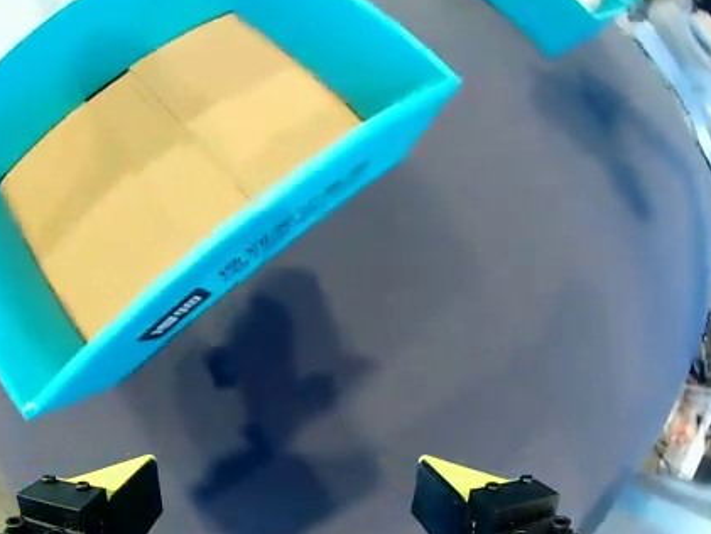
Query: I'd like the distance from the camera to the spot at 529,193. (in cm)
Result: 40.5cm
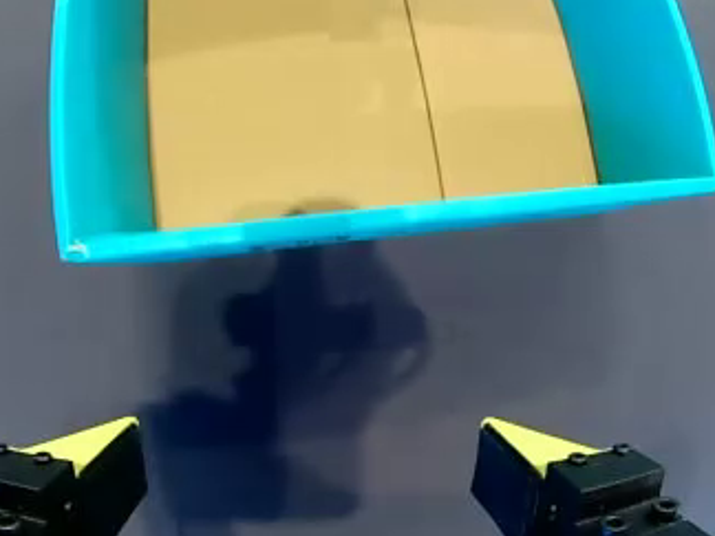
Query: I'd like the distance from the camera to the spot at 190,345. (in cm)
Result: 32.7cm
